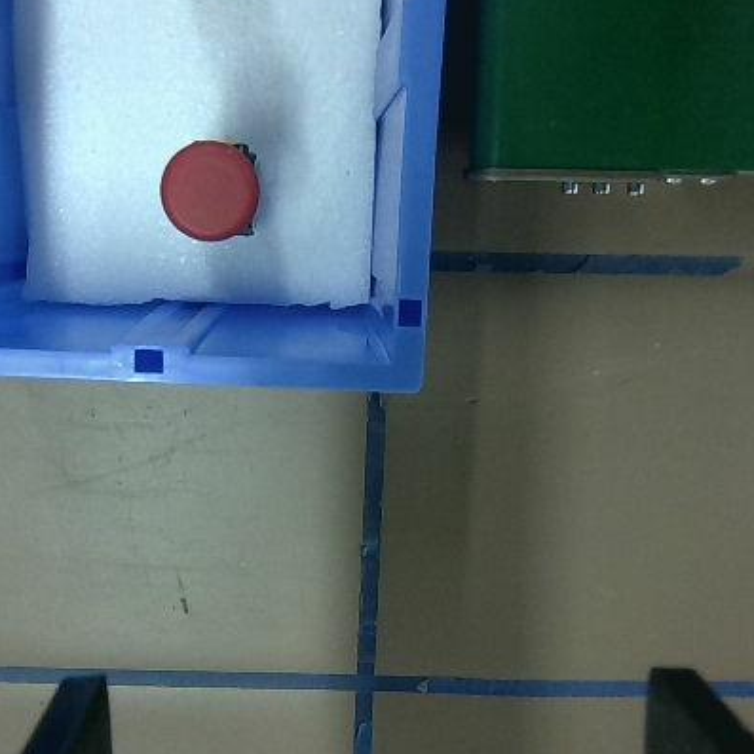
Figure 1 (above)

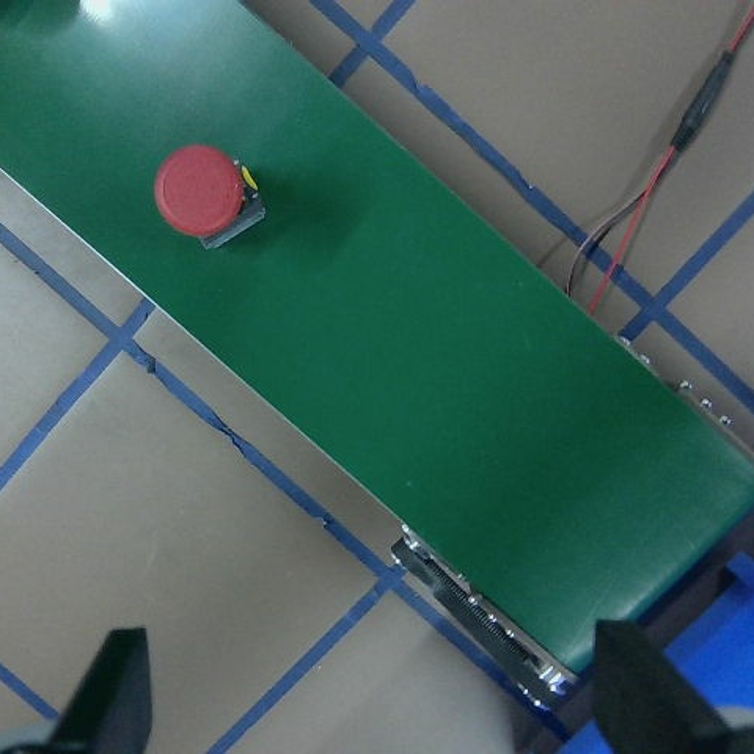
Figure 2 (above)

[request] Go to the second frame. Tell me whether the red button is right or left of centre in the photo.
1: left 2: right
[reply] 1
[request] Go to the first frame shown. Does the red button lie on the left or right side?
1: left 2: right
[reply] 1
